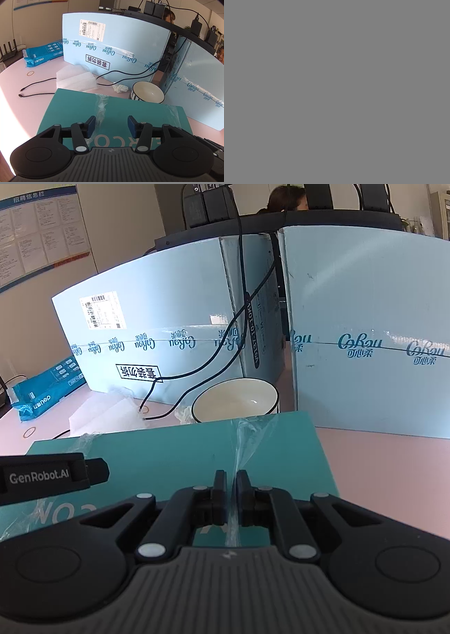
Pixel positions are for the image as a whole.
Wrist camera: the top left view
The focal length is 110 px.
<question>How much is the width of the crumpled tissue near (120, 88)?</question>
<answer>3.2 cm.</answer>
<question>Need the farther of the blue paper pack near (42, 54) and the white bowl near (148, 92) from the camera.</question>
<answer>The blue paper pack.</answer>
<question>What is the longest measurement of the crumpled tissue near (120, 88)?</question>
<answer>5.7 cm.</answer>
<question>Which object has the greater depth, the crumpled tissue near (120, 88) or the flat teal box near (78, 108)?</question>
<answer>The crumpled tissue.</answer>
